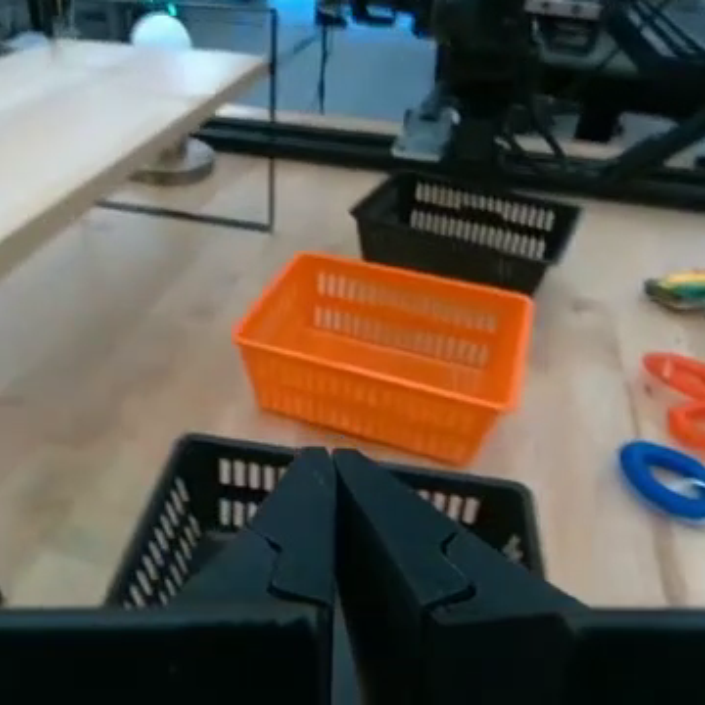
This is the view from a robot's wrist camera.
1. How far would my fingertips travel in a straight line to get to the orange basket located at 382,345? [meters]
0.330 m
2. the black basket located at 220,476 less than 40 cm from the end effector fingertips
yes
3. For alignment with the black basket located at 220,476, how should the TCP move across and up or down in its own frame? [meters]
left by 0.033 m, down by 0.097 m
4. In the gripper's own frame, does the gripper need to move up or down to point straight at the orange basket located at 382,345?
down
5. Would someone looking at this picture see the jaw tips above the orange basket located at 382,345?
no
